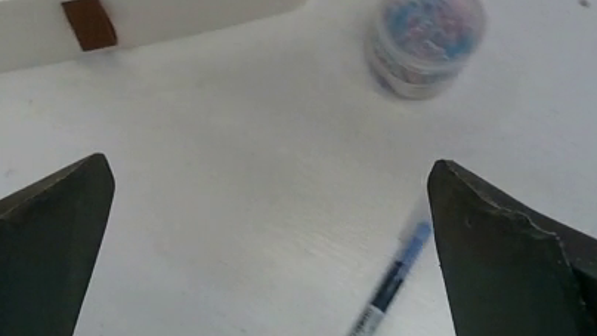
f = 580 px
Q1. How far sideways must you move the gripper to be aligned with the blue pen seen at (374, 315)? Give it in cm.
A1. It comes to 5.0 cm right.

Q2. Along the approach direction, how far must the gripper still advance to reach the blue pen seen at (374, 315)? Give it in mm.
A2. 30 mm or so.

